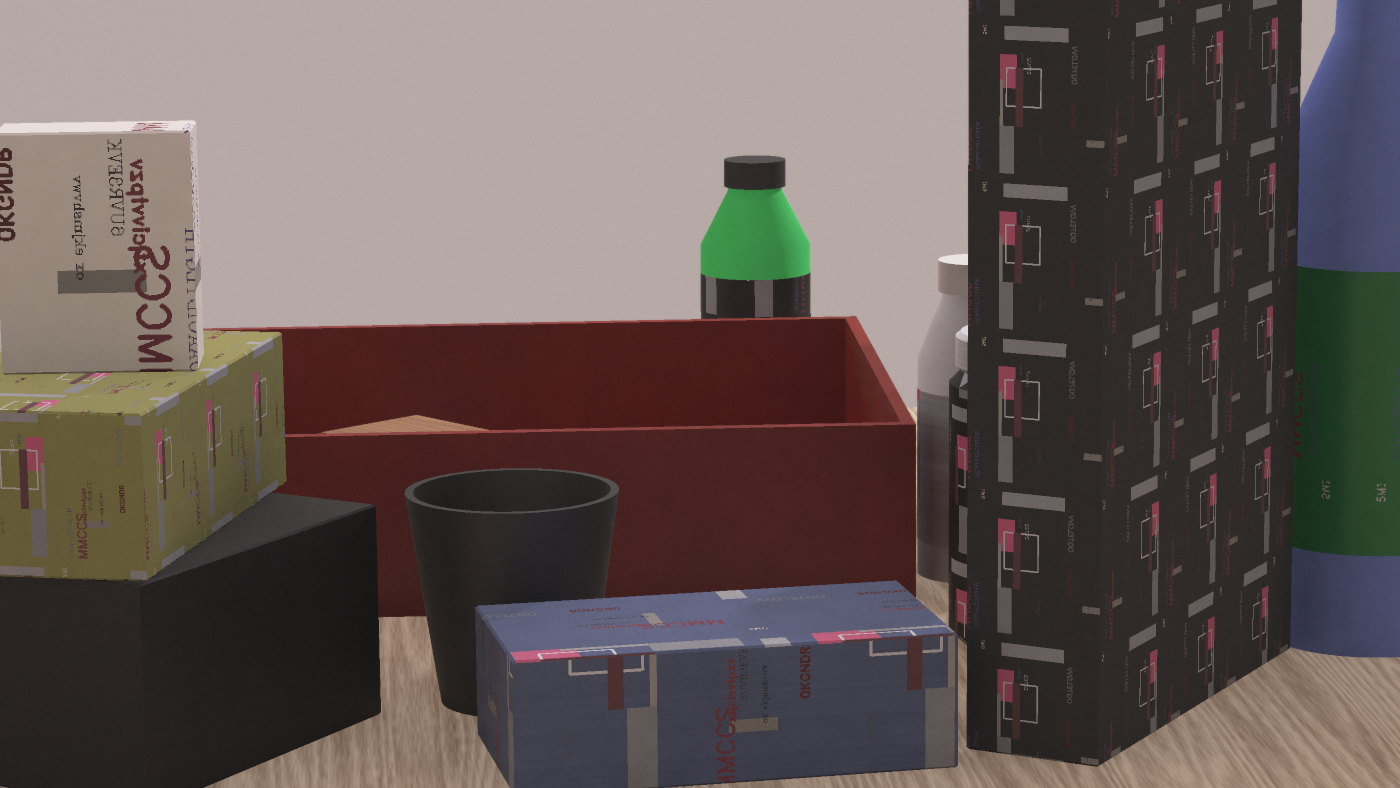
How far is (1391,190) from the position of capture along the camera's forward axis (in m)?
1.505

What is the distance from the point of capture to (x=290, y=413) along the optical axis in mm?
1858

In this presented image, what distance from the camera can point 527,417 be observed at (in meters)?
1.864

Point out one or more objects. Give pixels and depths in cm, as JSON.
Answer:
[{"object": "box", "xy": [716, 687], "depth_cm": 137.2}]

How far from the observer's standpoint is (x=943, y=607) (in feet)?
5.329

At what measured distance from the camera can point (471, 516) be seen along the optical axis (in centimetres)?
144.1

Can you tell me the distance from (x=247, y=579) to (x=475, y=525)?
0.305ft

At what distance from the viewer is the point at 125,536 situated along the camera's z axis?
133.9 cm

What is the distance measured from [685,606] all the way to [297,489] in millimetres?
239

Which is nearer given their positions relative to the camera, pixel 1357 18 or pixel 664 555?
pixel 1357 18

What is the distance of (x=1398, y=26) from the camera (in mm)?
1516

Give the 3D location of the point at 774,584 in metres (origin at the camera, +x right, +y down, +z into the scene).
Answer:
(0.030, 0.077, 1.624)

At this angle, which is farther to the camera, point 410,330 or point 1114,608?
point 410,330

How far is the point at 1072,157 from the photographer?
1360 mm

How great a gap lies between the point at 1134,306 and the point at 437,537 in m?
0.267

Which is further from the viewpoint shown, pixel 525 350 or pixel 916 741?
pixel 525 350

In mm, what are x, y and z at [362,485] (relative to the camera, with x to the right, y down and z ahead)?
(-135, 37, 1607)

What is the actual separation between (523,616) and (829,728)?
11.8 cm
